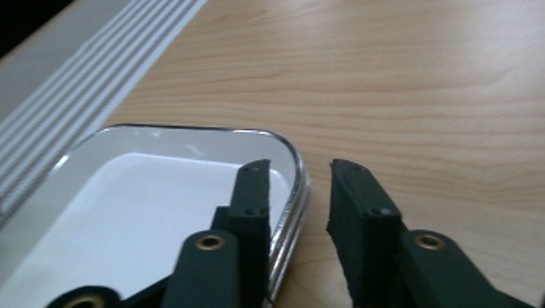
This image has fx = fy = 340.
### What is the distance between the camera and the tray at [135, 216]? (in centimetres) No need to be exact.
It's roughly 18 cm from the lens.

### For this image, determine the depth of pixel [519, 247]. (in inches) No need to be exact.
The depth is 5 in.

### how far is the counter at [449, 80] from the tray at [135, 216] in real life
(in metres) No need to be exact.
Looks like 0.18 m.

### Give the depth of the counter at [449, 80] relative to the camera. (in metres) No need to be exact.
I'd estimate 0.18 m.

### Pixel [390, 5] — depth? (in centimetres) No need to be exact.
Approximately 25 cm.

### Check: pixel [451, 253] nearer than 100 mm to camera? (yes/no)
yes

